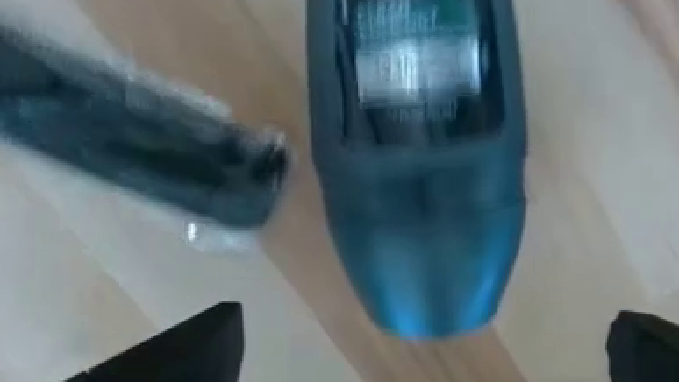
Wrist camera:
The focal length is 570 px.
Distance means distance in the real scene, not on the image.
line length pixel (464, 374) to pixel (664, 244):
7.0 centimeters
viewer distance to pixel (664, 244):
15.6 centimeters
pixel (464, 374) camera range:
17.3 centimeters
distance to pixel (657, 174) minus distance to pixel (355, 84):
3.6 centimeters
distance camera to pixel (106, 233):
16.5 centimeters
